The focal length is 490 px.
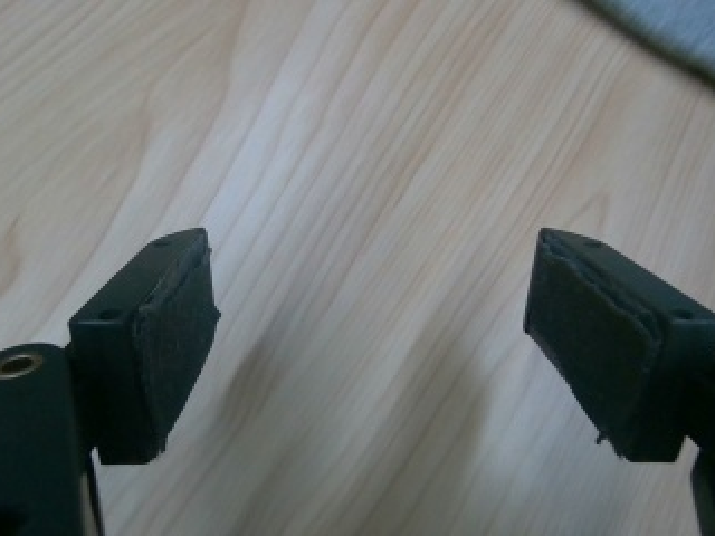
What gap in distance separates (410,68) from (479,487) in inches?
4.98

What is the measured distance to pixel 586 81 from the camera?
16.3 centimetres

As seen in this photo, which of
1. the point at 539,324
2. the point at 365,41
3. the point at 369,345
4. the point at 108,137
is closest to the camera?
the point at 539,324

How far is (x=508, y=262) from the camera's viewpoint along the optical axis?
0.133 metres

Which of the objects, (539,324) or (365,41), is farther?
(365,41)

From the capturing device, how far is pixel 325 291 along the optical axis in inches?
4.93

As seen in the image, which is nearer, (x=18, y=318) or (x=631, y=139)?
(x=18, y=318)

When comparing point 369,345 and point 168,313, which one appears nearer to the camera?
point 168,313

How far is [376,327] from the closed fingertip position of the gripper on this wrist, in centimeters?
1.7

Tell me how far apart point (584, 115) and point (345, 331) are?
105 mm

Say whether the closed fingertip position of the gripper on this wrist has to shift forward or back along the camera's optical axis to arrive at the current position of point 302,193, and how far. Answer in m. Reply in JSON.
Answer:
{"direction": "forward", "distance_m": 0.025}

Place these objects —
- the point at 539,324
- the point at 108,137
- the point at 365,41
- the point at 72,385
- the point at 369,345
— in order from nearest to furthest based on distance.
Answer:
the point at 72,385
the point at 539,324
the point at 369,345
the point at 108,137
the point at 365,41

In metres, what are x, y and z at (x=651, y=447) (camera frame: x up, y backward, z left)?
(-0.027, -0.075, -0.045)

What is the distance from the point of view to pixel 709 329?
0.224 ft

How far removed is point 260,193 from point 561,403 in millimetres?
95

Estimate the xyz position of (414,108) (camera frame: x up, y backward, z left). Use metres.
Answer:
(0.050, -0.153, -0.018)

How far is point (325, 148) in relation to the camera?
144 millimetres

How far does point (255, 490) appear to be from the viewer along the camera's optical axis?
0.105 metres

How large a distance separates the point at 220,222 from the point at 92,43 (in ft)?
0.274

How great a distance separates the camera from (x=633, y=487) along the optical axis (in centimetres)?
11.2

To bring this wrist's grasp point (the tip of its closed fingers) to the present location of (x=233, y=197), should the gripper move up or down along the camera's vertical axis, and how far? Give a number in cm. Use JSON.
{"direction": "up", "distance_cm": 2.2}

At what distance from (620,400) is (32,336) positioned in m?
0.126

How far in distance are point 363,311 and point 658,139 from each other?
111 mm

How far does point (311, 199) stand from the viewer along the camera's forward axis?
136 millimetres

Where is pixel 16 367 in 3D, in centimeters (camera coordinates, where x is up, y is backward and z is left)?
(-1.3, -6.3, 4.6)

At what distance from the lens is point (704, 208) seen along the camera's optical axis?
5.72 inches

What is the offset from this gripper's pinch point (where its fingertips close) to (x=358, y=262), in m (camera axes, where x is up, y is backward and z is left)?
(0.004, -0.017, 0.005)
